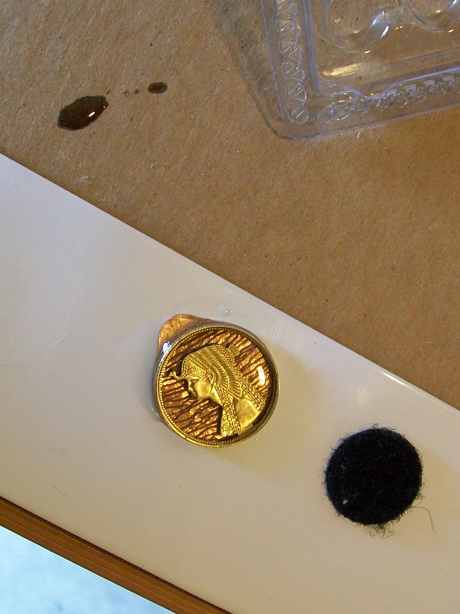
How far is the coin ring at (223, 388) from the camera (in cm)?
18.2
